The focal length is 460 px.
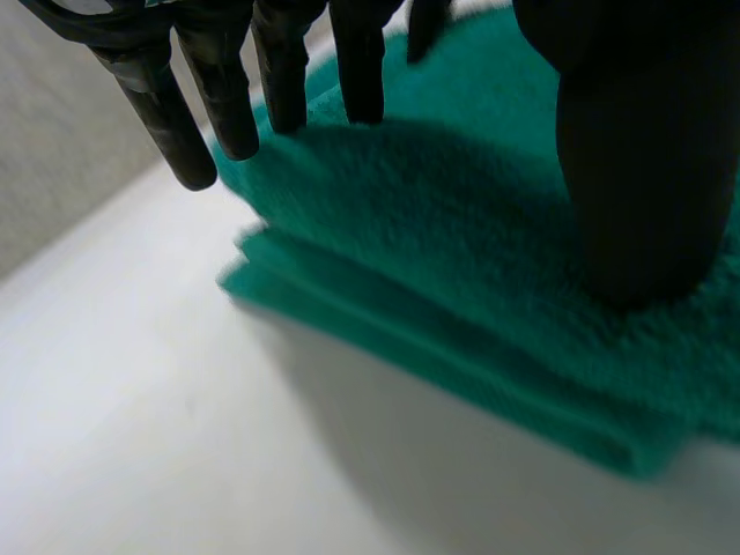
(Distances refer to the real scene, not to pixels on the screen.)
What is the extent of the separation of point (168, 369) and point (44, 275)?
35.6 cm

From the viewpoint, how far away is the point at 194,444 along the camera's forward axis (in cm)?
16.7

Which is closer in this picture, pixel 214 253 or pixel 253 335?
pixel 253 335

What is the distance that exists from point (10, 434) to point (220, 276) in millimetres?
139

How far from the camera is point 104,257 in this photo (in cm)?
39.7

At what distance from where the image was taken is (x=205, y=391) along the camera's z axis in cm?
18.6

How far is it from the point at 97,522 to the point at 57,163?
54.3 cm

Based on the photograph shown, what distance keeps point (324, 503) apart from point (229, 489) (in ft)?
0.115

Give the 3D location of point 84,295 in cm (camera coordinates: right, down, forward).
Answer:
(-22.0, 1.1, 34.6)

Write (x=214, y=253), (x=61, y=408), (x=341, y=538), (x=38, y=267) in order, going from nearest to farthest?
1. (x=341, y=538)
2. (x=61, y=408)
3. (x=214, y=253)
4. (x=38, y=267)

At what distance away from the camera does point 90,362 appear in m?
0.256

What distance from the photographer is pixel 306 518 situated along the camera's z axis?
130mm

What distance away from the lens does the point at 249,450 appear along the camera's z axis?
0.503 ft

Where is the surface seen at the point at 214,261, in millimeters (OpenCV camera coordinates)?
(-94, -12, 271)

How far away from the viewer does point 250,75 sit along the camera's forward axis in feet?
2.099

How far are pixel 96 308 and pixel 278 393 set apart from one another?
216 millimetres

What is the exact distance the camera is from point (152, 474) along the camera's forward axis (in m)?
0.166

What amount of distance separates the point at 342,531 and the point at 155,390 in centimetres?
12.3

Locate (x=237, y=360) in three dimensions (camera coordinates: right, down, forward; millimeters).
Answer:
(-56, 33, 191)

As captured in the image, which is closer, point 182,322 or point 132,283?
point 182,322

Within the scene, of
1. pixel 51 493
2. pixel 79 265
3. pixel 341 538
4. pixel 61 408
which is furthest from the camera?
pixel 79 265

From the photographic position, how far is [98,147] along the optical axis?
1.886ft

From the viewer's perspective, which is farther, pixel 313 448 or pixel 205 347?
pixel 205 347
